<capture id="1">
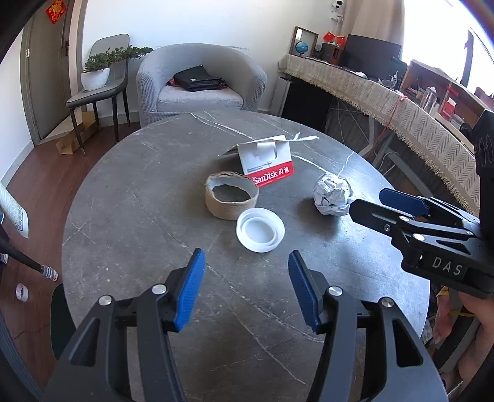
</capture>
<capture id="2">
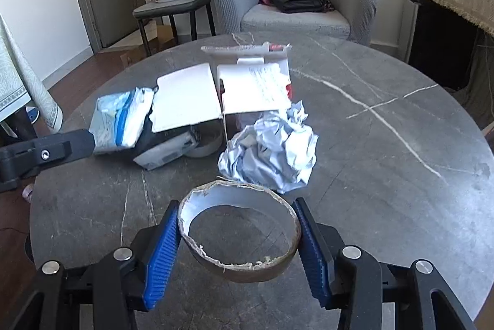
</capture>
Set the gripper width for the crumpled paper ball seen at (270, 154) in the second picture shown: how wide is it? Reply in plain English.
The crumpled paper ball seen at (270, 154) in the second picture shown has a width of 0.061 m.

